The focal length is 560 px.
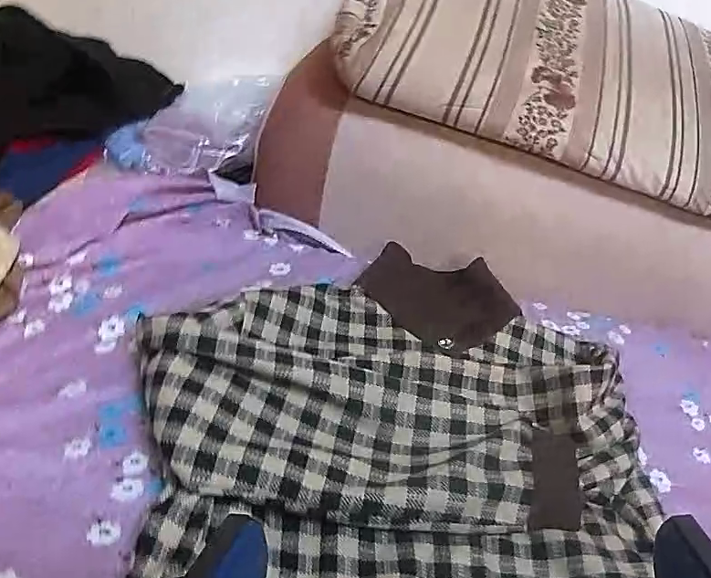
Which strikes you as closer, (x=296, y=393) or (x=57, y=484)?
(x=57, y=484)

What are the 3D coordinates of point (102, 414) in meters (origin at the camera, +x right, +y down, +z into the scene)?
(-0.195, 0.086, 0.390)

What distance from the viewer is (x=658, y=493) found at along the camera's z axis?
1.355ft

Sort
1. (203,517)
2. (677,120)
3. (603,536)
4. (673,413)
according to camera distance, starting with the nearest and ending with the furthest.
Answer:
(203,517) < (603,536) < (673,413) < (677,120)

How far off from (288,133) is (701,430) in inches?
22.84

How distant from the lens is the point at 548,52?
60.7 centimetres

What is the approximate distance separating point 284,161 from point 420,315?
269mm

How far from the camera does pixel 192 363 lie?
381mm

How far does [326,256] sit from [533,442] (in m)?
0.344

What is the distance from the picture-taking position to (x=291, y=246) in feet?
2.154

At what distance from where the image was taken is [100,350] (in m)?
0.447

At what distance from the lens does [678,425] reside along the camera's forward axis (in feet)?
1.618

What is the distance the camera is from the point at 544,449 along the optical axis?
387 mm

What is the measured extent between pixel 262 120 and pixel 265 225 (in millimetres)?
170

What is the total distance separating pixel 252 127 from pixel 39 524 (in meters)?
0.571

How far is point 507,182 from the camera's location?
0.636 meters

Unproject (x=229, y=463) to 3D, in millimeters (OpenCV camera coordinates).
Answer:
(-79, 103, 326)

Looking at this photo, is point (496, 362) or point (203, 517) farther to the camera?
point (496, 362)

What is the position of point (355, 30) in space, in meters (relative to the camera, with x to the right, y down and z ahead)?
(-0.011, -0.290, 0.587)

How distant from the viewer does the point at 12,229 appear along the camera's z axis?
20.49 inches

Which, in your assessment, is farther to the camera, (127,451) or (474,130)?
(474,130)

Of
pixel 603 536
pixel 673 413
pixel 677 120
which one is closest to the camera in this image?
pixel 603 536

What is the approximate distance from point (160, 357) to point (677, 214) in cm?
61.1
